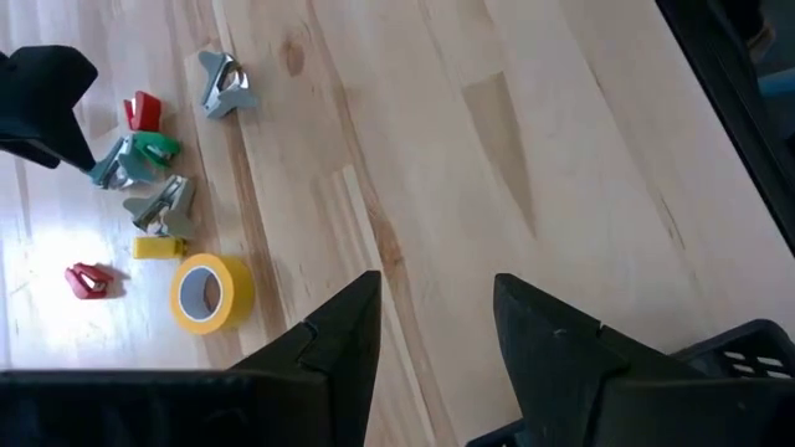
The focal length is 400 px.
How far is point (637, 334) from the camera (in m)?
0.238
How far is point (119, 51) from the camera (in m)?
0.408
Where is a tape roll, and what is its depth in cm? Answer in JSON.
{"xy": [203, 320], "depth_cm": 30.1}
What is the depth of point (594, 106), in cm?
26.3
